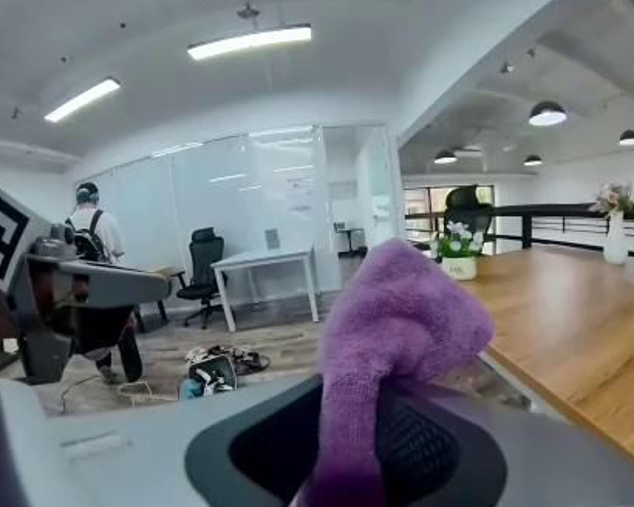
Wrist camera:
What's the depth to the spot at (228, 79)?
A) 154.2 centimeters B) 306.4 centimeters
B
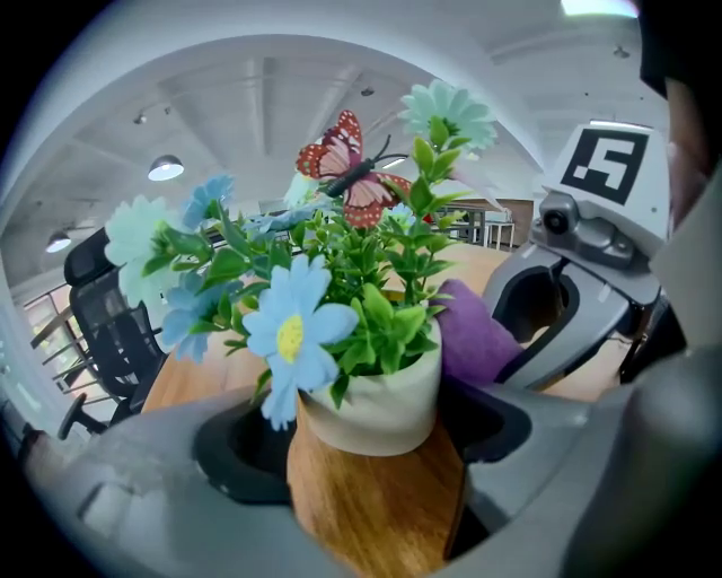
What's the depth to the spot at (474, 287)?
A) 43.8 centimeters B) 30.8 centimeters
B
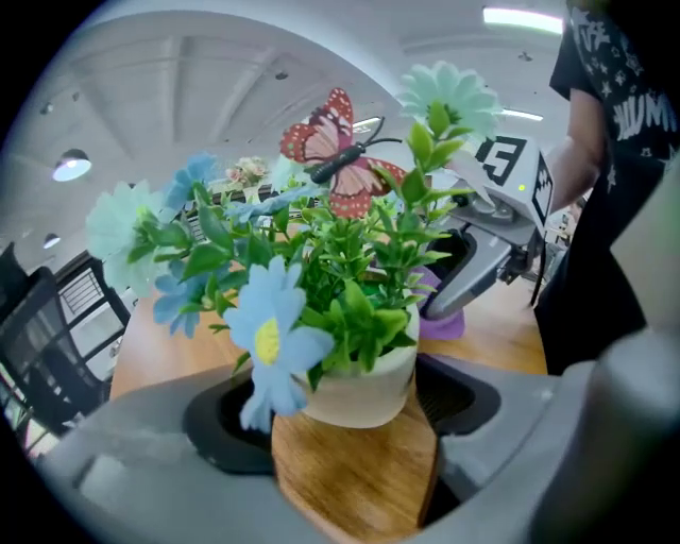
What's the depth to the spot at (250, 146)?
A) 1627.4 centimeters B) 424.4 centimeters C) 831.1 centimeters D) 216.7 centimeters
B
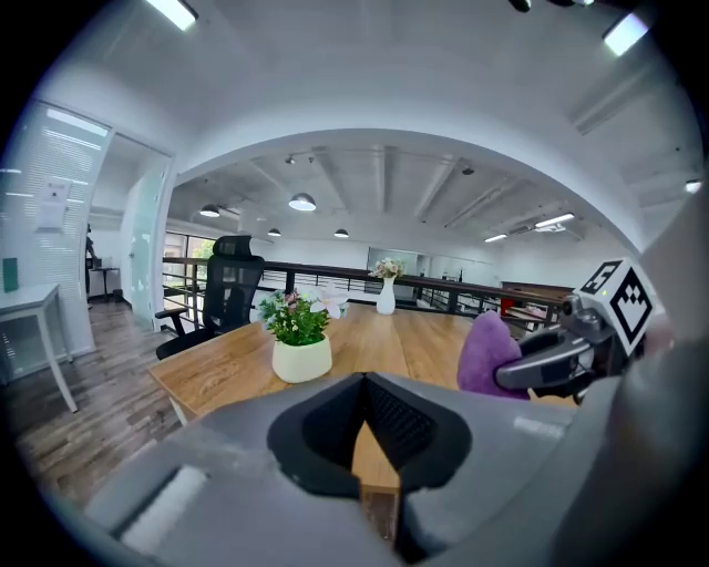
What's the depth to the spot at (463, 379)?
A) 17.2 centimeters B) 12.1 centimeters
A
